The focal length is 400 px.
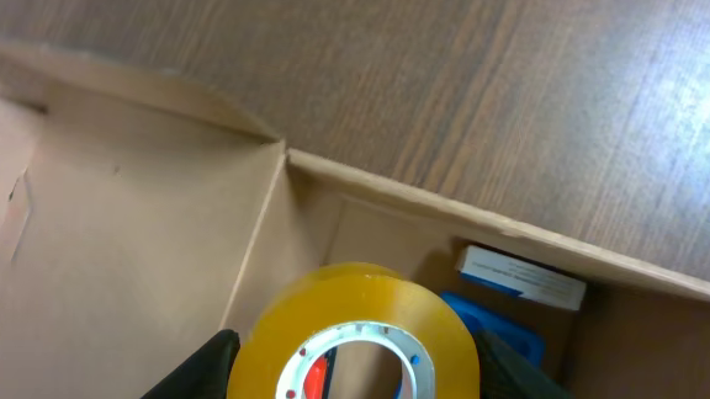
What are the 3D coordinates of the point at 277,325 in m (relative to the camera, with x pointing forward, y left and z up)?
(0.082, 0.016, -0.026)

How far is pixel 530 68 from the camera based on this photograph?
0.215 m

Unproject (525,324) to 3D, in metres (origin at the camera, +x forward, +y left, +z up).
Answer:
(0.197, -0.085, -0.063)

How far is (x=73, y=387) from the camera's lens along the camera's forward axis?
0.145 metres

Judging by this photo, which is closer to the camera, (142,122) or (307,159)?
(307,159)

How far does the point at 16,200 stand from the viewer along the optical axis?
0.578 feet

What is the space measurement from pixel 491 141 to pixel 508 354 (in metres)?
0.157

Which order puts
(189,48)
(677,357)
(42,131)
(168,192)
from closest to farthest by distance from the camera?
(677,357) → (168,192) → (42,131) → (189,48)

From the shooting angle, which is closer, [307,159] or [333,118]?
[307,159]

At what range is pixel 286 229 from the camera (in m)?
0.152

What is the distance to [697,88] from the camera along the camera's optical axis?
0.200m

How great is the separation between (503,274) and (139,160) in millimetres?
157

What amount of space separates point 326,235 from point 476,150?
94 mm

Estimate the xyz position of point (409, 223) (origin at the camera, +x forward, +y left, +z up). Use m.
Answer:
(0.217, -0.030, -0.013)

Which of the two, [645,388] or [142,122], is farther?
[142,122]

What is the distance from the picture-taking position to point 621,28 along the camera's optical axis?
0.687 feet

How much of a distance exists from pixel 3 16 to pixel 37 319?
242 mm

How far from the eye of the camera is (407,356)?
0.281 feet

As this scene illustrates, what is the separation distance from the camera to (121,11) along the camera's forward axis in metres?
0.264

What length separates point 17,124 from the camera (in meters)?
0.174

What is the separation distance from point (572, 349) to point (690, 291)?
91 millimetres

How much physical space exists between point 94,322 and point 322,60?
0.173 meters

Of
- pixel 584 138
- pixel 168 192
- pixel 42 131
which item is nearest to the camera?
pixel 168 192
